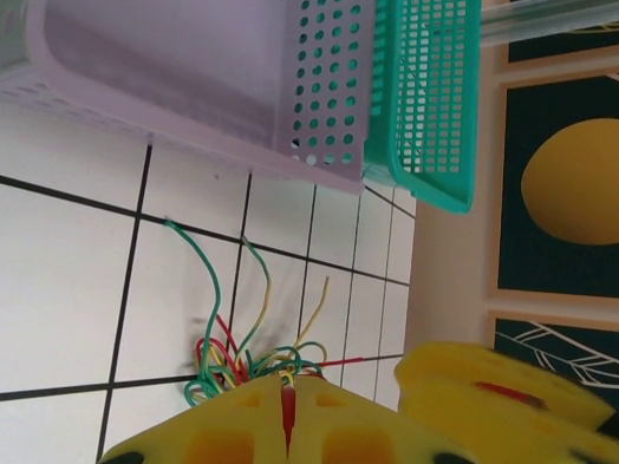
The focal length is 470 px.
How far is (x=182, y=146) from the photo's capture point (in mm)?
279

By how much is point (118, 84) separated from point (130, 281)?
114mm

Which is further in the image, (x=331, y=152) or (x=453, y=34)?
(x=453, y=34)

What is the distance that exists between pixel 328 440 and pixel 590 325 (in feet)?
2.200

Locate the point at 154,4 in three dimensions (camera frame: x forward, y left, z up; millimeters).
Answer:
(276, 94, 138)

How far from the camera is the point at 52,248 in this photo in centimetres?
22.9

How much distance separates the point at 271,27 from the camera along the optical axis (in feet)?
1.238

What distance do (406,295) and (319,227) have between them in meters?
0.274

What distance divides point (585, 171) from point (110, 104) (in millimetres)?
674

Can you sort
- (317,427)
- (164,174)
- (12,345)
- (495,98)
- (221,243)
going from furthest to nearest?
1. (495,98)
2. (221,243)
3. (164,174)
4. (12,345)
5. (317,427)

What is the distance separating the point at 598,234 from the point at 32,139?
672mm

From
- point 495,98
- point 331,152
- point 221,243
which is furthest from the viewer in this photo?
point 495,98

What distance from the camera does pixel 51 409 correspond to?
230 mm

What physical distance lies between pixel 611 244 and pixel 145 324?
608mm

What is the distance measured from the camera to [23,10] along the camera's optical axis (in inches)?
5.74

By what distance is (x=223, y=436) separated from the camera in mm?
71

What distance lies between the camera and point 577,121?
26.75 inches

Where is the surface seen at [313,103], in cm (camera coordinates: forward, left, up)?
(37.6, -0.3, 10.3)

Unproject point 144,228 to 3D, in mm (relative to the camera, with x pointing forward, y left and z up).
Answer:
(279, 100, 2)

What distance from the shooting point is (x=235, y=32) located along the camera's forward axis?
0.341 m

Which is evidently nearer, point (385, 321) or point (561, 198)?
point (385, 321)

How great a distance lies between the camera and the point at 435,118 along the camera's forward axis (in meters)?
0.567

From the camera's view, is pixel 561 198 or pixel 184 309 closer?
pixel 184 309
